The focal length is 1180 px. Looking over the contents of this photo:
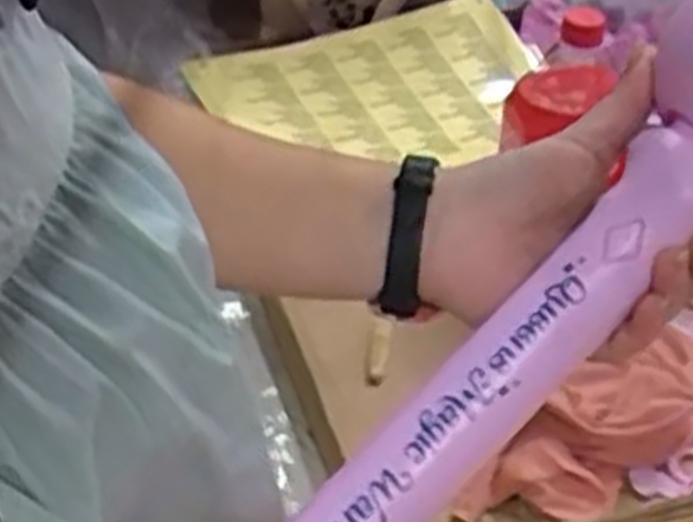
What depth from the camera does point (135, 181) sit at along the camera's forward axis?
1.079ft

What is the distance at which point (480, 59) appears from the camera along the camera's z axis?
1.057 m

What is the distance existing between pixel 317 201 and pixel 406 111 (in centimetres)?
56.9

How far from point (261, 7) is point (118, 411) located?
34.35 inches

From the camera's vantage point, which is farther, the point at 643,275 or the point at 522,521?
the point at 522,521

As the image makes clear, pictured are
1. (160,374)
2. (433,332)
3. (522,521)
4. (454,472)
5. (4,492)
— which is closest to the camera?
(4,492)

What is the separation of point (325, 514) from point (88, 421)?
137 millimetres

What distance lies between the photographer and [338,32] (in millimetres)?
1085

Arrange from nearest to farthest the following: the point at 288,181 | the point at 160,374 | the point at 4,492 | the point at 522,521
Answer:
the point at 4,492
the point at 160,374
the point at 288,181
the point at 522,521

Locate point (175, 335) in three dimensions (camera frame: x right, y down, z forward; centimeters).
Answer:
(-4.6, 2.1, 32.8)

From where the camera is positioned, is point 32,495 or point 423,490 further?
point 423,490

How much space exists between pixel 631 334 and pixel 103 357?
21.3cm

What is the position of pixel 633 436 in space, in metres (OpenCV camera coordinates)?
(0.180, 0.111, 0.725)

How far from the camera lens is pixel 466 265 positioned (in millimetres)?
452

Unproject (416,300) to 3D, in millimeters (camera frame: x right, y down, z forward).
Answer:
(27, 15, 459)

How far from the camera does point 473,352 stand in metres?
0.426

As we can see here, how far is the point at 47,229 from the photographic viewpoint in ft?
0.980

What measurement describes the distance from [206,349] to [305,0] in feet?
2.603

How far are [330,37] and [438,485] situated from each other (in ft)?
2.374

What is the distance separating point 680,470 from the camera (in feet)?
2.426

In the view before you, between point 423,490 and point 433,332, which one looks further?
point 433,332

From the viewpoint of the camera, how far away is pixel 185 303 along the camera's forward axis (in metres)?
0.333

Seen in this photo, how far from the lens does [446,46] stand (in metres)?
1.075
